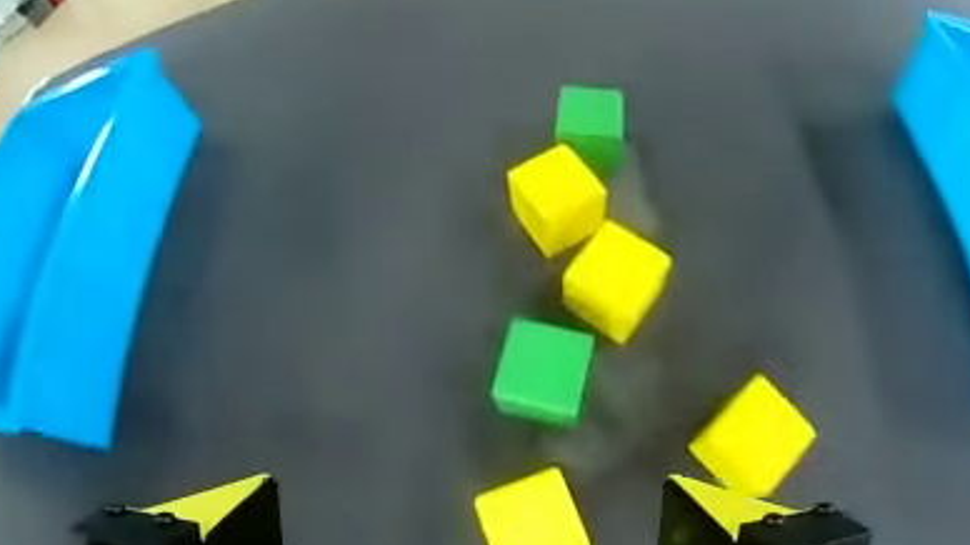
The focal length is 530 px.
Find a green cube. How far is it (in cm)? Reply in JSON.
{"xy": [541, 373], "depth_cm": 16.8}
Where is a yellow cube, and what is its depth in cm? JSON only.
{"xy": [613, 281], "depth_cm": 18.4}
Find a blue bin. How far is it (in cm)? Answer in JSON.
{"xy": [118, 153], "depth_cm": 22.3}
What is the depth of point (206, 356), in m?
0.231
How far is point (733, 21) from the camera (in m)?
0.279
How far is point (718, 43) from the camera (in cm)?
27.1
